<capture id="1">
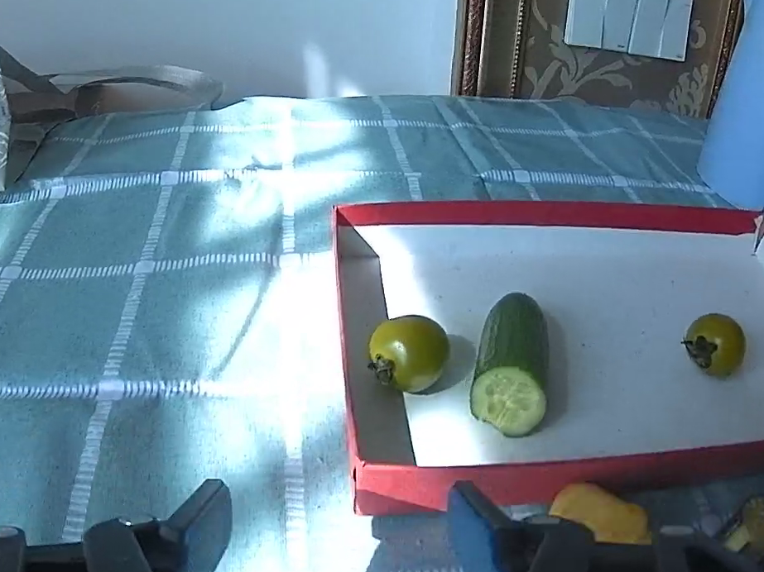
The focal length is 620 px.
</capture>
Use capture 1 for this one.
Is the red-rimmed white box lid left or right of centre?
right
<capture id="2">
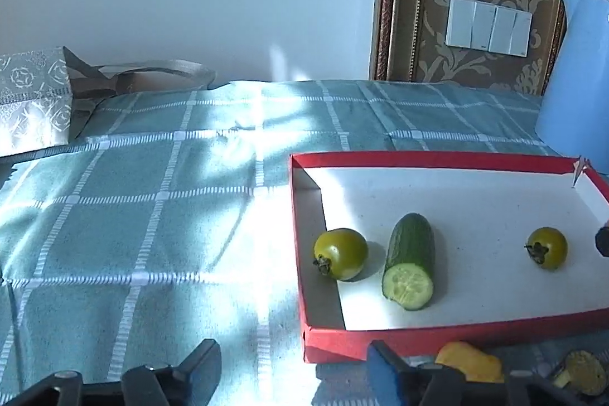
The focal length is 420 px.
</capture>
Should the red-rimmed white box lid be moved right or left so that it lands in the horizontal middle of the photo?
left
